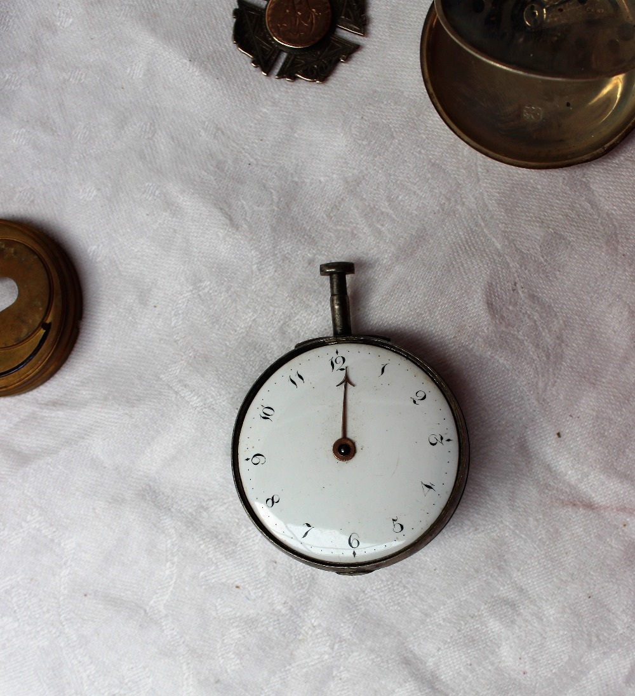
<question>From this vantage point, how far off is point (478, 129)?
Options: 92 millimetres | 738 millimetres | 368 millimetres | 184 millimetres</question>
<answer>184 millimetres</answer>
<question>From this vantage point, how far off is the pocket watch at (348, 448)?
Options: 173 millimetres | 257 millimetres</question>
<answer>173 millimetres</answer>
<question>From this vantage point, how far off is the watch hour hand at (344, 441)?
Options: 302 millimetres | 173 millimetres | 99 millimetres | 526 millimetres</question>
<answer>173 millimetres</answer>
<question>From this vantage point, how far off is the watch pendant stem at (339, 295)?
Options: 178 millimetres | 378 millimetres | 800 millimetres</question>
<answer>178 millimetres</answer>
